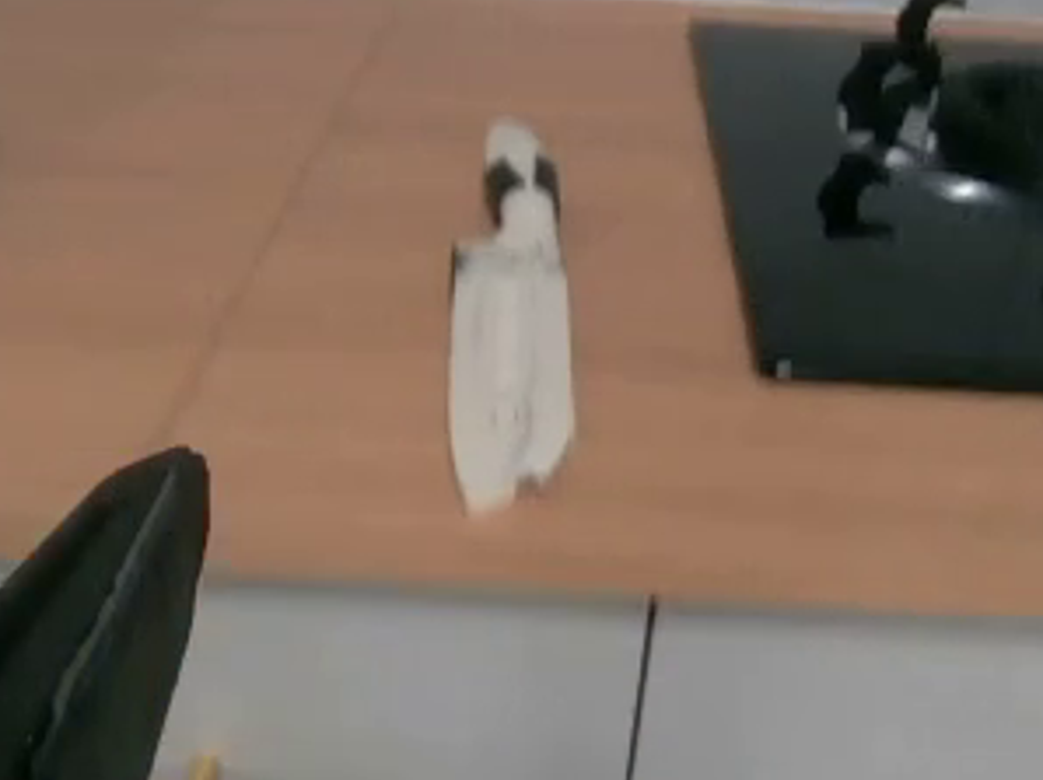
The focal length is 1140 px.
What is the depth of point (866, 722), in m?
0.425
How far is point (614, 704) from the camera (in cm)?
41.9
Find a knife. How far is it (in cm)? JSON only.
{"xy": [512, 309], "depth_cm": 36.9}
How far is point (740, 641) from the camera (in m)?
0.389
